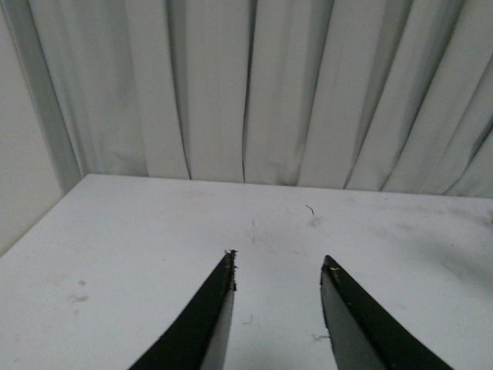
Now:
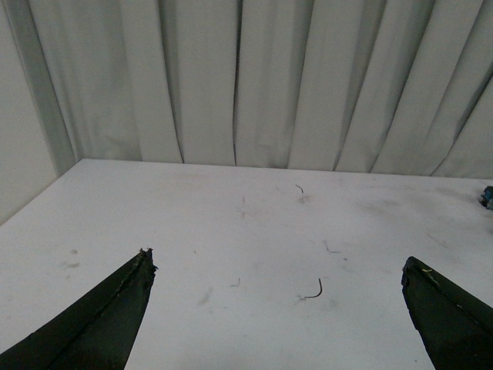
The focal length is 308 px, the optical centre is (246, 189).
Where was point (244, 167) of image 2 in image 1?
[253, 184]
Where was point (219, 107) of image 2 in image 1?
[228, 125]
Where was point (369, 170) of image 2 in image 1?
[380, 189]
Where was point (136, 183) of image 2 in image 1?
[143, 202]
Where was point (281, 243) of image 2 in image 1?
[293, 273]
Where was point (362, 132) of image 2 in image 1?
[375, 152]
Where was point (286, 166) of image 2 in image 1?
[296, 184]
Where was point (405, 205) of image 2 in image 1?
[418, 229]
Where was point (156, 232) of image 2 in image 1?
[165, 260]
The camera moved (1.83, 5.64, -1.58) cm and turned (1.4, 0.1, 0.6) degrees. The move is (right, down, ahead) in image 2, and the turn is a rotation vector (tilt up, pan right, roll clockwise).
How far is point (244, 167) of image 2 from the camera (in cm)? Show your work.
Same point in image 1: (253, 184)
Lens distortion: small
With the camera's turn undone = (253, 184) rotated by (-1.4, -0.1, -0.6) degrees = (252, 191)
Parallax in y = 191 - 167 = 24 px
Pixels from centre = 191 - 189 = 2 px
Depth = (focal length * move down - pixels from centre * move ahead) / parallax = (308 * 5.64 - 2 * (-1.58)) / 24 = (1737.12 - (-3.16)) / 24 = 1740.28 / 24 = 72.5 cm
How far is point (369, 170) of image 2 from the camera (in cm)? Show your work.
Same point in image 1: (380, 189)
Lens distortion: small
With the camera's turn undone = (380, 189) rotated by (-1.4, -0.1, -0.6) degrees = (379, 195)
Parallax in y = 195 - 170 = 25 px
Pixels from centre = 195 - 189 = 6 px
Depth = (focal length * move down - pixels from centre * move ahead) / parallax = (308 * 5.64 - 6 * (-1.58)) / 25 = (1737.12 - (-9.48)) / 25 = 1746.6 / 25 = 69.9 cm
